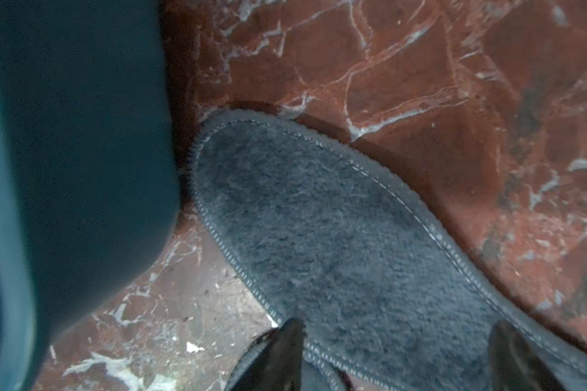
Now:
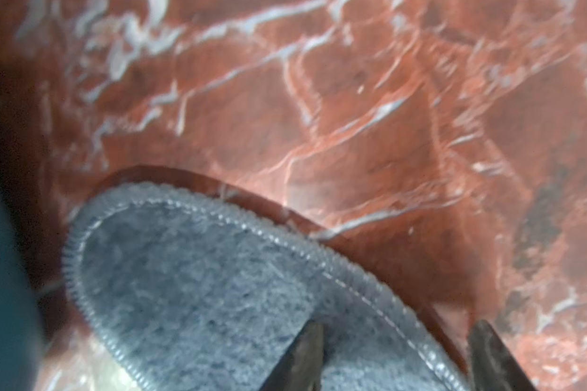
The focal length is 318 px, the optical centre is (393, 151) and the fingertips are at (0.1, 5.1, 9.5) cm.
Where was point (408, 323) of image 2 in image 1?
[414, 201]
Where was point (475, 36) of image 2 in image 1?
out of view
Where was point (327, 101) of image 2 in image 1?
[376, 31]
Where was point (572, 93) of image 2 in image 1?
[543, 20]
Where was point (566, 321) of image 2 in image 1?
[552, 200]
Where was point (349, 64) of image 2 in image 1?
[392, 5]
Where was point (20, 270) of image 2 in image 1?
[174, 149]
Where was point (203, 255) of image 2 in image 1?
[273, 154]
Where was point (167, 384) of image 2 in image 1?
[248, 257]
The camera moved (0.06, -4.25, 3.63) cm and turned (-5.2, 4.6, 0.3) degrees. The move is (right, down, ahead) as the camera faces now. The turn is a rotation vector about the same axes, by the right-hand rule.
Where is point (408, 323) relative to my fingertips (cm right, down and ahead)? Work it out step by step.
Match in image 1: (414, 201)
Lens distortion: small
Corrected for the turn = (414, 201) rotated by (5.2, -4.6, -0.3) degrees = (389, 172)
Shift in y = 172 - 323 = -151 px
Pixels from centre = 172 - 151 = 21 px
Depth = (focal length * move down - pixels from centre * move ahead) / shift = (318 * (-4.25) - 21 * 3.63) / (-151) = (-1351.5 - 76.23) / (-151) = -1427.73 / (-151) = 9.5 cm
Right of the camera ≈ 0.4 cm
Down from the camera ≈ 4.8 cm
From the fingertips = (right, down, depth) - fingertips = (0.4, 4.8, 9.5) - (0.1, 5.1, 9.5) = (0.3, -0.3, 0.0) cm
Would the fingertips close on that exact spot? yes
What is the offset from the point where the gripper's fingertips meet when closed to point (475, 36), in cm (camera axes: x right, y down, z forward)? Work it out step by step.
Match in image 1: out of view, so can't triangulate
Estimated depth ≈ 7.7 cm
Right of the camera ≈ 2.0 cm
Down from the camera ≈ -2.6 cm
From the fingertips = (right, down, depth) - fingertips = (2.0, -2.6, 7.7) - (0.1, 5.1, 9.5) = (1.9, -7.7, -1.8) cm
Would the fingertips close on that exact spot? no
